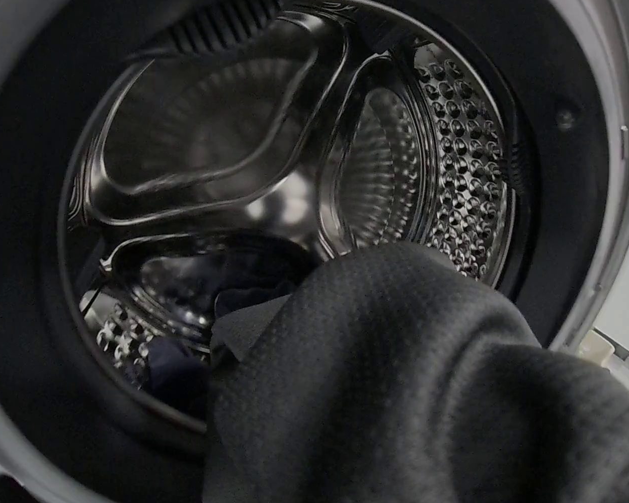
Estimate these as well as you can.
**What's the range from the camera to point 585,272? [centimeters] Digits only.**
11.2

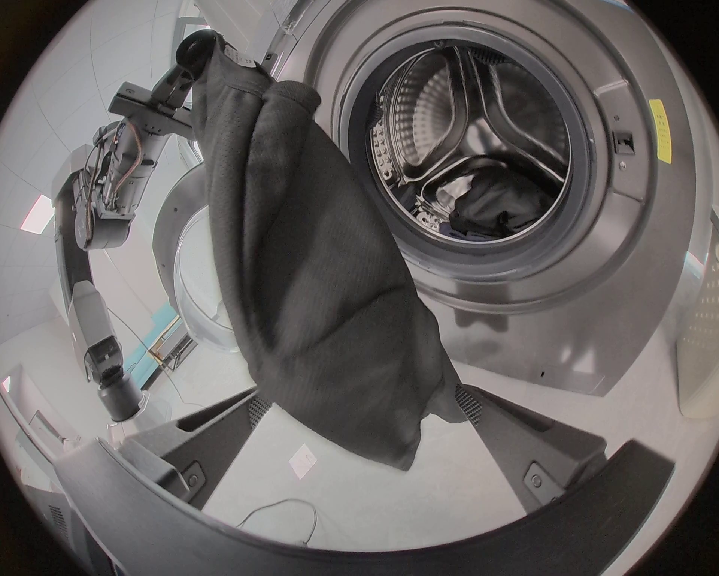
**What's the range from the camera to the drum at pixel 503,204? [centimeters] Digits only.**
24.3

